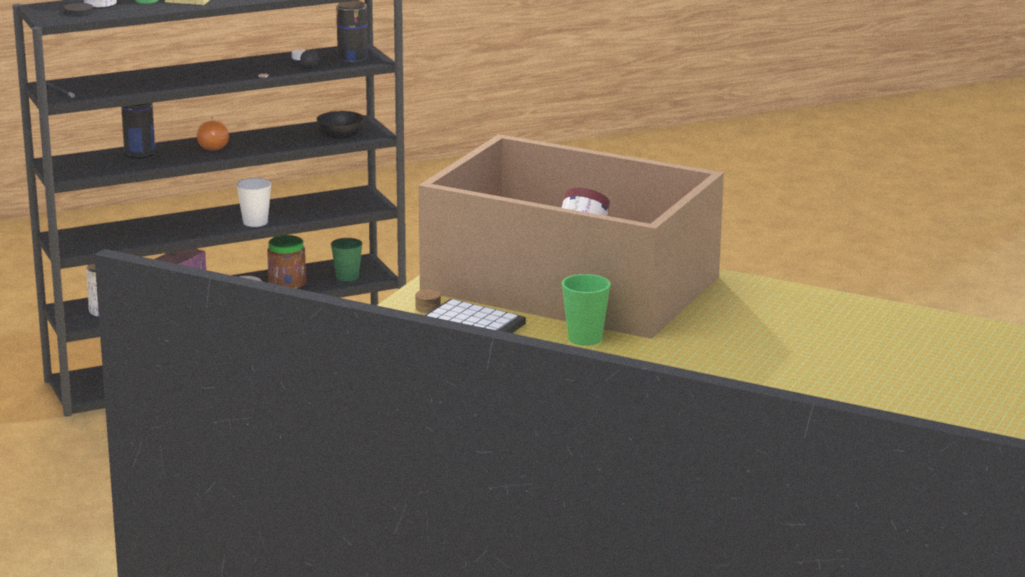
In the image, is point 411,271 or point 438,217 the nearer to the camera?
point 438,217

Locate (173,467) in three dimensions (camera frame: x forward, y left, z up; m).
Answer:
(2.700, 0.412, -0.218)

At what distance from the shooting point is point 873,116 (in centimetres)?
663.8

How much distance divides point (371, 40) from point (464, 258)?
1725 millimetres

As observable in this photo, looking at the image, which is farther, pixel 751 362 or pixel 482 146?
pixel 482 146

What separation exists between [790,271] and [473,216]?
2.386 meters

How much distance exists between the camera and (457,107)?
6230 mm

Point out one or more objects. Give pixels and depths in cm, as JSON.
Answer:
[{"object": "cylinder", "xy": [427, 300], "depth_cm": 325.7}]

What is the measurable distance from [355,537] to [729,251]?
3.135 m

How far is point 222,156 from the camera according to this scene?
4.723 metres

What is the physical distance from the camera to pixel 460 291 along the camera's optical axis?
3307mm

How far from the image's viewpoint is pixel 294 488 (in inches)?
103.36

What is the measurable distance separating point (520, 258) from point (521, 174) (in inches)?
10.88

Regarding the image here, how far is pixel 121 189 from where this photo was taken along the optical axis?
591.0cm

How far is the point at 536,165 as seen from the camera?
3.461 metres

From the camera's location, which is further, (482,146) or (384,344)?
(482,146)

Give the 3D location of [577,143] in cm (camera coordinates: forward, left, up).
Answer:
(639.6, -18.7, 41.9)

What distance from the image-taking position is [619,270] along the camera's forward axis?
3.169 meters
